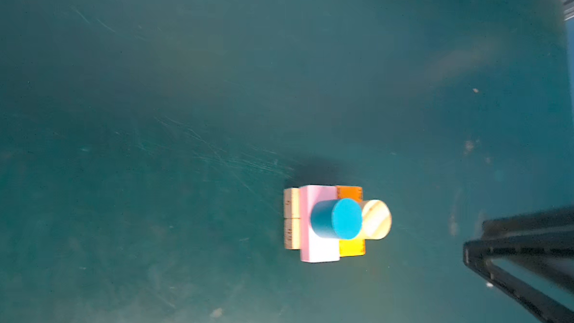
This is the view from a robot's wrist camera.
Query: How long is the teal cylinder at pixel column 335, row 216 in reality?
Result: 0.040 m
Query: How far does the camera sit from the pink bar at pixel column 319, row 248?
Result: 0.270 m
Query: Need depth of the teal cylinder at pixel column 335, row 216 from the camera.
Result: 0.247 m
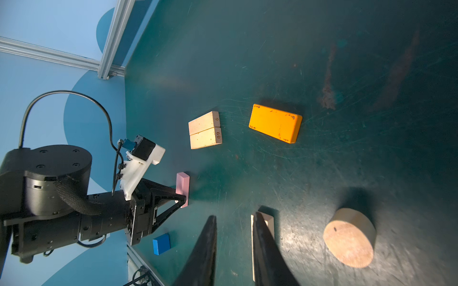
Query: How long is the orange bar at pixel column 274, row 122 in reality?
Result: 0.057 m
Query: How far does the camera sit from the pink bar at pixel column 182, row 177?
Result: 0.329 m
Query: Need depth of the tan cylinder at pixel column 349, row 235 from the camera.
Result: 0.116 m
